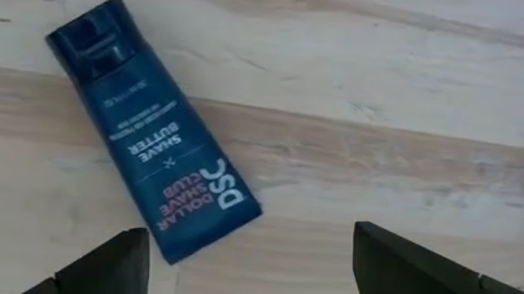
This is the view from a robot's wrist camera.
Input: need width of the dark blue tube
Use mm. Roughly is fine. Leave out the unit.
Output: 34
